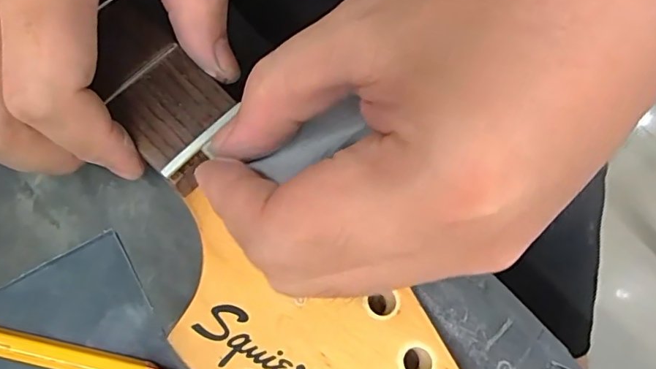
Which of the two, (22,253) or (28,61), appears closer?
(28,61)

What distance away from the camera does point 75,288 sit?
0.587ft

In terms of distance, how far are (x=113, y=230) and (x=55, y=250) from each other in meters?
0.024

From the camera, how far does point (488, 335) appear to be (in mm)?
202

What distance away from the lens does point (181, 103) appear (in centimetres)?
17.9

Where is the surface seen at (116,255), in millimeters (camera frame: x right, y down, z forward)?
(-85, 28, 185)

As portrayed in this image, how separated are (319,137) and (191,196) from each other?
53 mm

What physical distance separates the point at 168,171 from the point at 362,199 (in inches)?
3.46

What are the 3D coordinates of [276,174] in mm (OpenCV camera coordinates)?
(-18, -3, 160)

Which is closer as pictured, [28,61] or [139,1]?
[28,61]

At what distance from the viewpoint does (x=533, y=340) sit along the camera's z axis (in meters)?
0.206

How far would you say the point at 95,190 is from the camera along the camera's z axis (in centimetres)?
19.2

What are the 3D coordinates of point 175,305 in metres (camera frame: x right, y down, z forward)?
(-0.060, 0.047, 0.184)

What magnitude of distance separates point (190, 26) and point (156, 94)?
29 mm

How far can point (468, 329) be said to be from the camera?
20.2 centimetres

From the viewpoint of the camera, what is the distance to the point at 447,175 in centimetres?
10.7

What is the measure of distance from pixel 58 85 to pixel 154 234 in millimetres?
75

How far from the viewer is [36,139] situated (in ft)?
0.502

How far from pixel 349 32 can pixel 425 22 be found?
0.069ft

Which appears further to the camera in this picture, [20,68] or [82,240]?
[82,240]

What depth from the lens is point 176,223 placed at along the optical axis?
0.194 meters

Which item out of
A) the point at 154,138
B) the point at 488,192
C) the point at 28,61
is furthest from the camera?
the point at 154,138

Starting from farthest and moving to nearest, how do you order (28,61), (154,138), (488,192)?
(154,138) → (28,61) → (488,192)
